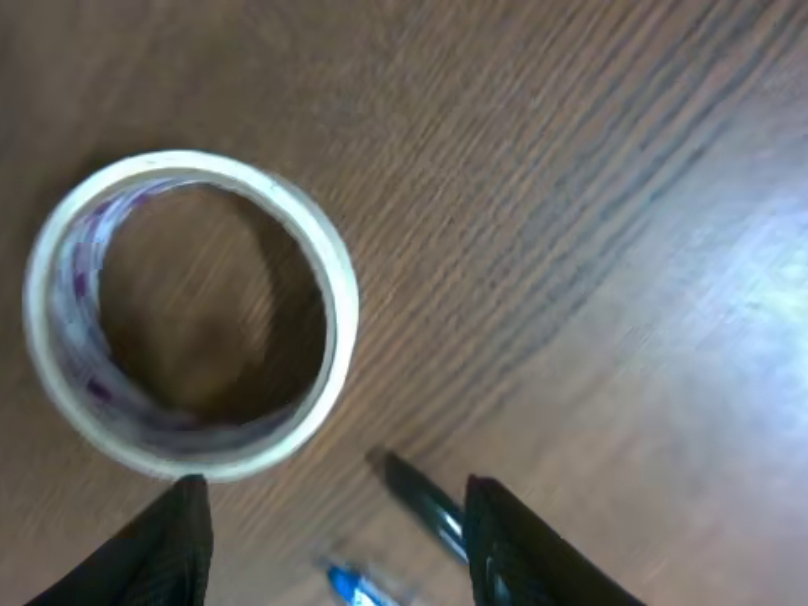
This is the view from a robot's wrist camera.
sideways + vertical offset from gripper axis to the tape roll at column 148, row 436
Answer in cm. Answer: It's 5.7 centimetres to the left and 3.2 centimetres down.
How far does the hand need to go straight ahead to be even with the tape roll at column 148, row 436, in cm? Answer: Approx. 5.7 centimetres.
